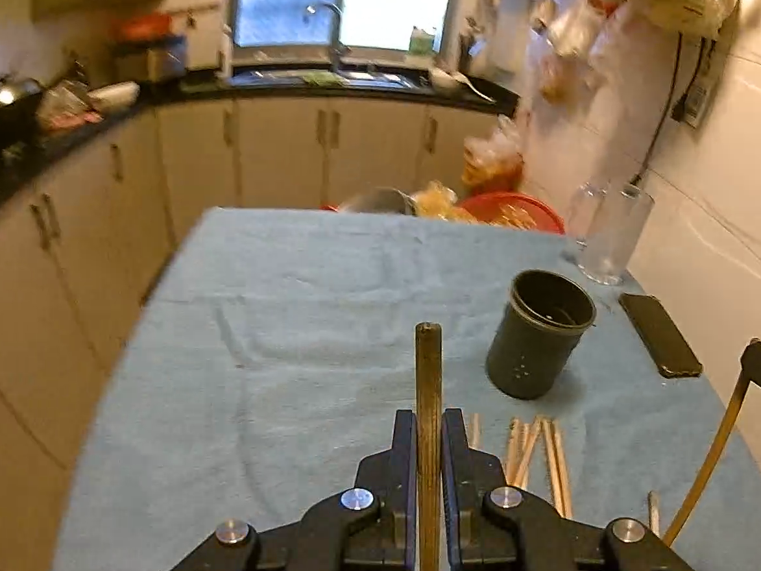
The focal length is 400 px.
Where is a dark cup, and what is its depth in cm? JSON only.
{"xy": [528, 328], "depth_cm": 32.8}
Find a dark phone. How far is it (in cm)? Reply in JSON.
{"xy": [665, 343], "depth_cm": 47.4}
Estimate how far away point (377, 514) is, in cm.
7.4
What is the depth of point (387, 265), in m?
0.511
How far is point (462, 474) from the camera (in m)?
0.087
